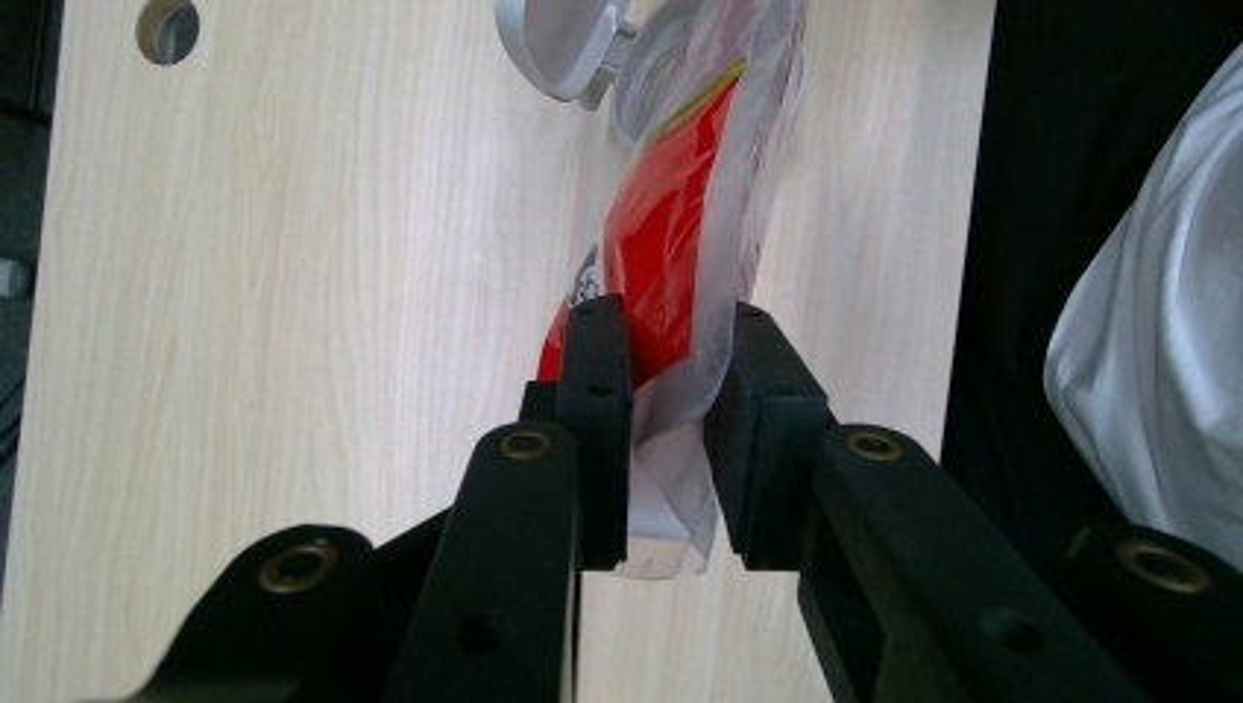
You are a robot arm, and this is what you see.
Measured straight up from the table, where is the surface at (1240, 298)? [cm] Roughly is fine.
approx. 2 centimetres

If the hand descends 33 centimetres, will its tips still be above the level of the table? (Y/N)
N

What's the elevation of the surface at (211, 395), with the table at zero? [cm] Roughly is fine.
approx. 0 centimetres

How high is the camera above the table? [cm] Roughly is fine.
approx. 37 centimetres

